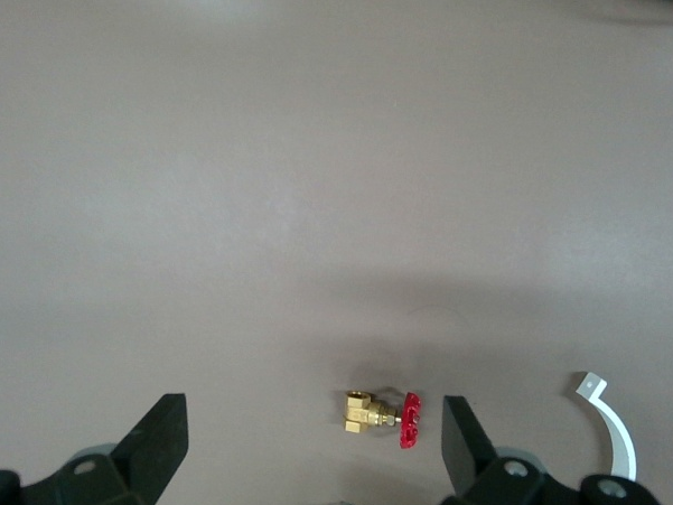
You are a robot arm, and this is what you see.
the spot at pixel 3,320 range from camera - 0.449 m
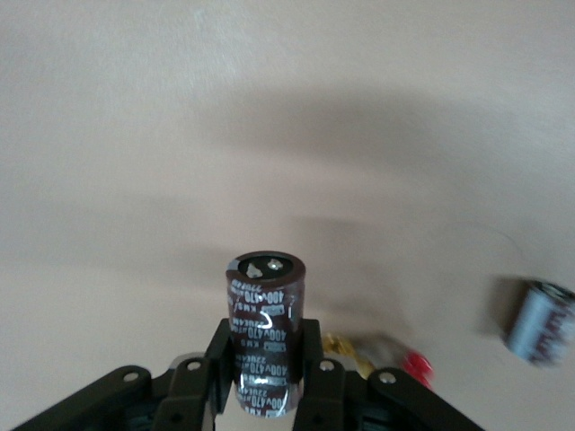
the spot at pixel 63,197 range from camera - 0.215 m
